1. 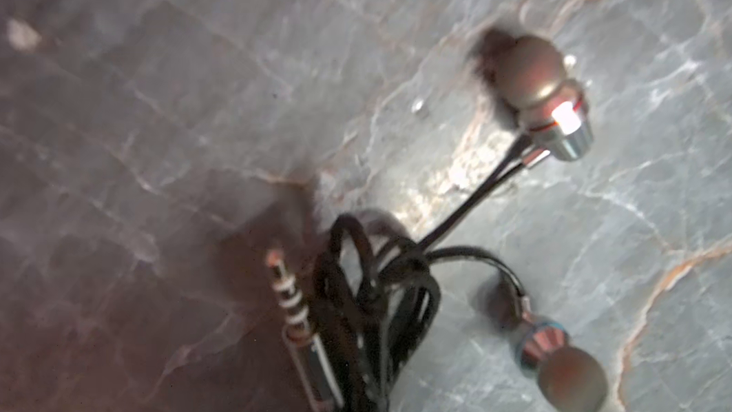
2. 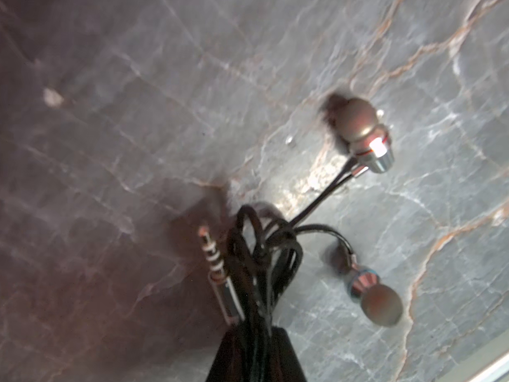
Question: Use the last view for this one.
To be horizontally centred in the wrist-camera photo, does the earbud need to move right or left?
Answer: Left

